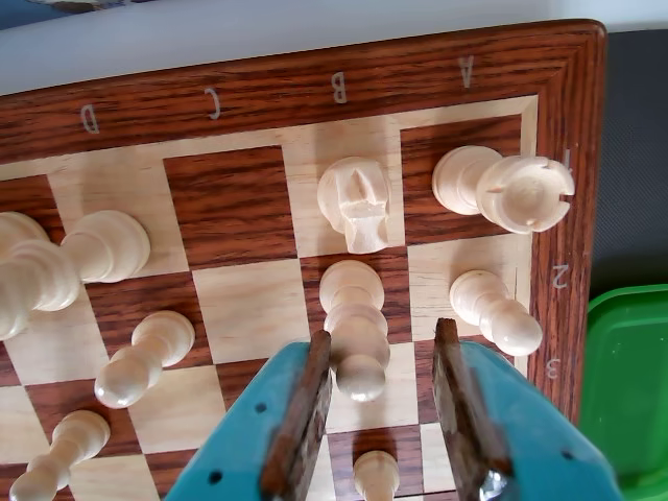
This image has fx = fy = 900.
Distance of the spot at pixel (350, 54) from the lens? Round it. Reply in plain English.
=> The distance between the lens and the spot at pixel (350, 54) is 6 inches.
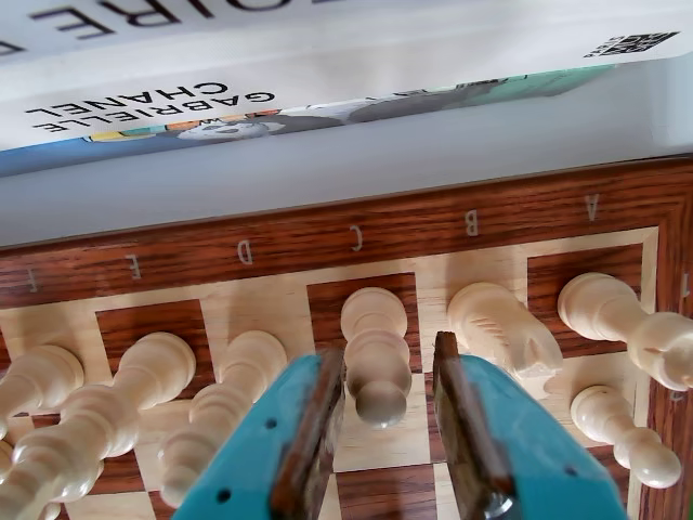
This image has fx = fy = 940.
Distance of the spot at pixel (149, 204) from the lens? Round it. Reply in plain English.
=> The distance between the lens and the spot at pixel (149, 204) is 7 inches.
